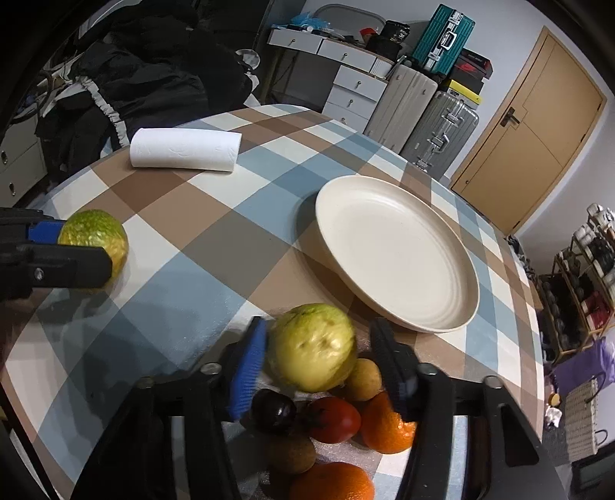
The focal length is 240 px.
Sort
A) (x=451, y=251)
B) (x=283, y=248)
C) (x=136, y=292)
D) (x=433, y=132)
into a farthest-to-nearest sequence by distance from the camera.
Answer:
1. (x=433, y=132)
2. (x=451, y=251)
3. (x=283, y=248)
4. (x=136, y=292)

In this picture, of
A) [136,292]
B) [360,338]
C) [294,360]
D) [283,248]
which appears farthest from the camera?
[283,248]

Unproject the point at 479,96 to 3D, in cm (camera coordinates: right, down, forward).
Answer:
(110.0, -117.0, 100.8)

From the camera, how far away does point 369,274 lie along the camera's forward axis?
0.202m

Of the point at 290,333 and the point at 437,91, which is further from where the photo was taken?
the point at 437,91

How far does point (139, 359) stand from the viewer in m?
0.101

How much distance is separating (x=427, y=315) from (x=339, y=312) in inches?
4.66

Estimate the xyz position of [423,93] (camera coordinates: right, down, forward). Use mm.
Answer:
(667, -1110, 1096)

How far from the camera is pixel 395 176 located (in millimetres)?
370

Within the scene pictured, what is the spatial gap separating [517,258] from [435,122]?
4.049 feet

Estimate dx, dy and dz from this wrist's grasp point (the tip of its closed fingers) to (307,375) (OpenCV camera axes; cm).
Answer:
(-0.6, 1.2, -3.0)

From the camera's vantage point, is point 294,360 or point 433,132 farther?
point 433,132

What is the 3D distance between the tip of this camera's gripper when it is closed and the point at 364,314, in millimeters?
60

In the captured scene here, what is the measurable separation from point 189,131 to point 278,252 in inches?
6.28

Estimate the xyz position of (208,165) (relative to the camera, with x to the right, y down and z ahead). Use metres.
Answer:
(-0.111, -0.102, 0.203)

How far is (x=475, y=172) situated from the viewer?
65.79 inches

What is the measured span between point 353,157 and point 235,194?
0.754 feet

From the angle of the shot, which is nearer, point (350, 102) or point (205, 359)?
point (205, 359)

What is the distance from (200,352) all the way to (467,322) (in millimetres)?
206

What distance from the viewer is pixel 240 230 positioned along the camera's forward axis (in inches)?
7.27

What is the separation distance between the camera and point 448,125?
115.7 cm

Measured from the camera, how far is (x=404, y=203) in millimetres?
279

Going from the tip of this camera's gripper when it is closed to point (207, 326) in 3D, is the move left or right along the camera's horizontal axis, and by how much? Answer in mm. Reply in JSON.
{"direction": "left", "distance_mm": 69}

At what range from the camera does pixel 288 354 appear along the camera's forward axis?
10.1 centimetres

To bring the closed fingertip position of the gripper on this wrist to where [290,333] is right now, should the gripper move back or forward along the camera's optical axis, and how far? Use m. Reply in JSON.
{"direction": "back", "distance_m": 0.024}

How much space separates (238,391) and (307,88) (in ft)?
7.689

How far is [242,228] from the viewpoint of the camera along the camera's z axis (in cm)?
18.7
